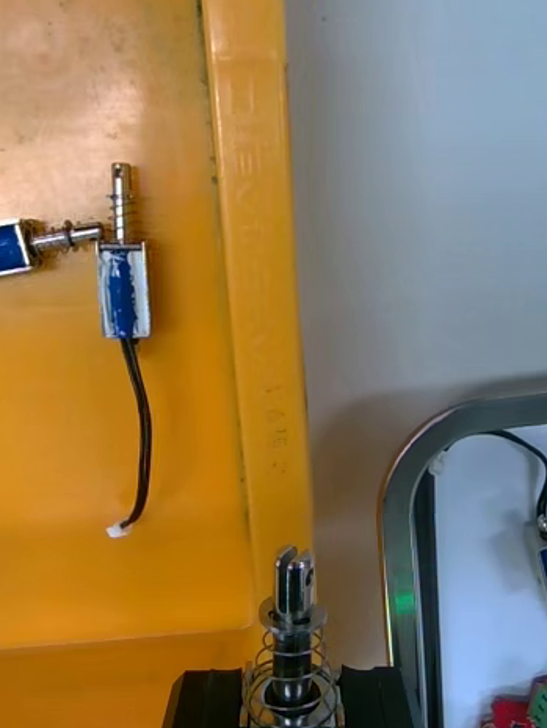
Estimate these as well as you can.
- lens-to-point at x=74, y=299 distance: 209 mm.
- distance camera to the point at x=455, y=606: 243 mm.
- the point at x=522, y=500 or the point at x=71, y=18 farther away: The point at x=522, y=500.
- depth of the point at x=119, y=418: 220 mm.
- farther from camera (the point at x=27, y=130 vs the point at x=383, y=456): The point at x=383, y=456.
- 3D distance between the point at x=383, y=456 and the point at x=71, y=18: 174 mm.
